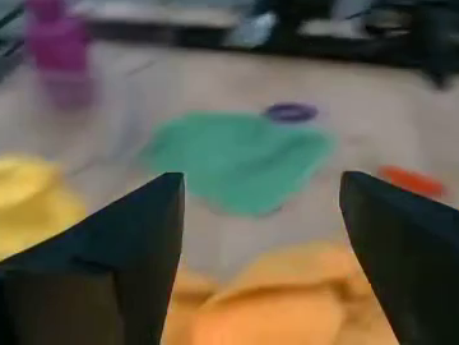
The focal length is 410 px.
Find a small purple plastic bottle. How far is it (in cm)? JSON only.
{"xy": [56, 26], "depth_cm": 49.7}
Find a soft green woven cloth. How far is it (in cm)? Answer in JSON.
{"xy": [249, 159], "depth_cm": 50.2}
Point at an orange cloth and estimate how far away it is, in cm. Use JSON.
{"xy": [300, 299], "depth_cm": 33.5}
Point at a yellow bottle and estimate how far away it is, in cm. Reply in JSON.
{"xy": [13, 199], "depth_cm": 26.7}
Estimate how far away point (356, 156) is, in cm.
51.5
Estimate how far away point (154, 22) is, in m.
0.74
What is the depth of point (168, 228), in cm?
8.9
